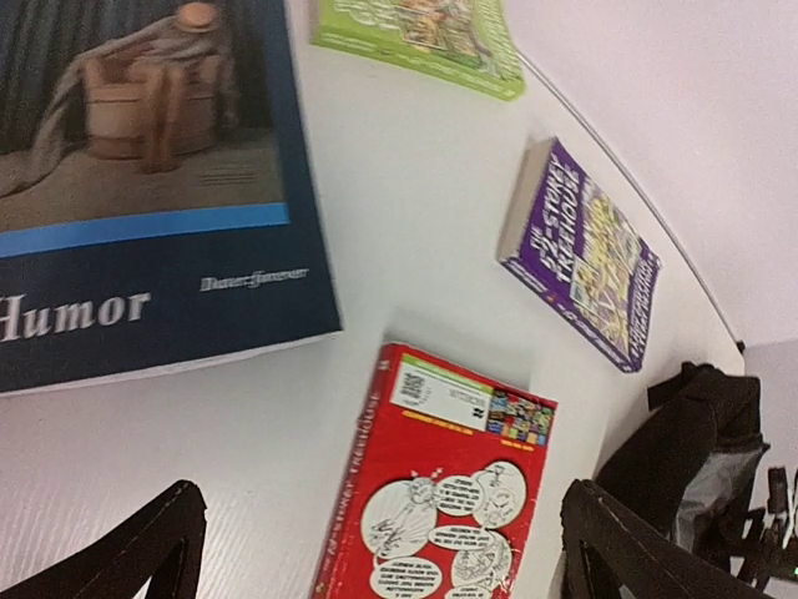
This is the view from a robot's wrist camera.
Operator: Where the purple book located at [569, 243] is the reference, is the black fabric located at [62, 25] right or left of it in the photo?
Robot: left
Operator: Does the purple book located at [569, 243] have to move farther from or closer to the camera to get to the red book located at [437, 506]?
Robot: closer
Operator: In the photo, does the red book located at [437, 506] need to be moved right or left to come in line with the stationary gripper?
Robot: left
